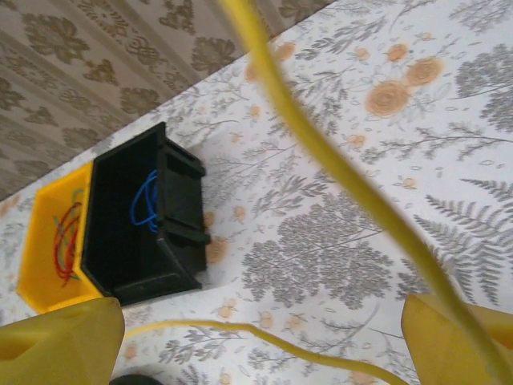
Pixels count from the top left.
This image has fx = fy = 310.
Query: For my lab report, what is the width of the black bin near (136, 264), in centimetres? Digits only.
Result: 13.3
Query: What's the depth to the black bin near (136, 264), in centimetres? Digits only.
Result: 38.9
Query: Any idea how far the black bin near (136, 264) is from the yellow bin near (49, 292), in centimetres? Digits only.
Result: 12.7
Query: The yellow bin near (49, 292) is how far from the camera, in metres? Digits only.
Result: 0.401
